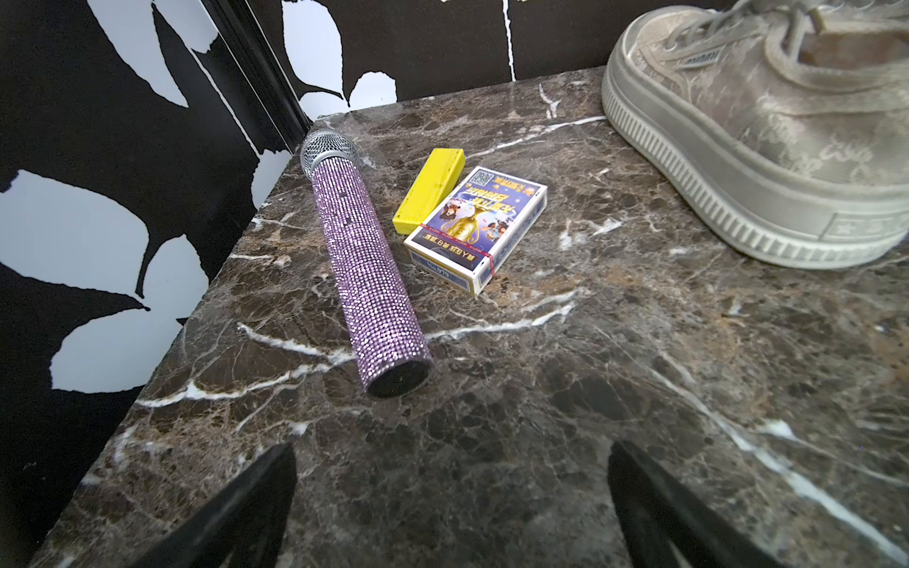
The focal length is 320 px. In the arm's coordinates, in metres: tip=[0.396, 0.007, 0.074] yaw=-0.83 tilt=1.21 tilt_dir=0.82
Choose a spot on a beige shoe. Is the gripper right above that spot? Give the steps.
Beige shoe: pixel (766, 128)
Spot straight below the gripper: (473, 495)
Error right in the image ≈ 0.161 m
Error up in the image ≈ 0.129 m
Image right, in the arm's axes = (cos(yaw), sin(yaw)) = (cos(-0.83), sin(-0.83)) = (0.675, -0.738)
Image up, in the arm's axes = (-sin(yaw), cos(yaw)) = (0.738, 0.675)
Move = error right · image right + error up · image up = 0.161 · (0.675, -0.738) + 0.129 · (0.738, 0.675) = (0.204, -0.032) m
Goal = tip + move = (0.396, 0.007) + (0.204, -0.032) = (0.600, -0.025) m
Length of the move = √(0.204² + (-0.032)²) = 0.206 m
Lined up (within 0.02 m)? 0.206 ≥ 0.02, so no
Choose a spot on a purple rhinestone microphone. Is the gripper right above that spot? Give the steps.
Purple rhinestone microphone: pixel (365, 261)
Spot straight below the gripper: (473, 495)
Error right in the image ≈ -0.052 m
Error up in the image ≈ 0.105 m
Image right, in the arm's axes = (cos(yaw), sin(yaw)) = (cos(-0.83), sin(-0.83)) = (0.675, -0.738)
Image up, in the arm's axes = (-sin(yaw), cos(yaw)) = (0.738, 0.675)
Move = error right · image right + error up · image up = -0.052 · (0.675, -0.738) + 0.105 · (0.738, 0.675) = (0.042, 0.109) m
Goal = tip + move = (0.396, 0.007) + (0.042, 0.109) = (0.438, 0.116) m
Length of the move = √(0.042² + 0.109²) = 0.117 m
Lined up (within 0.02 m)? 0.117 ≥ 0.02, so no
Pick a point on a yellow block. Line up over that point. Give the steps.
Yellow block: pixel (431, 191)
Spot straight below the gripper: (473, 495)
Error right in the image ≈ -0.020 m
Error up in the image ≈ 0.187 m
Image right, in the arm's axes = (cos(yaw), sin(yaw)) = (cos(-0.83), sin(-0.83)) = (0.675, -0.738)
Image up, in the arm's axes = (-sin(yaw), cos(yaw)) = (0.738, 0.675)
Move = error right · image right + error up · image up = -0.020 · (0.675, -0.738) + 0.187 · (0.738, 0.675) = (0.125, 0.141) m
Goal = tip + move = (0.396, 0.007) + (0.125, 0.141) = (0.521, 0.148) m
Length of the move = √(0.125² + 0.141²) = 0.188 m
Lined up already (within 0.02 m)? 0.188 ≥ 0.02, so no
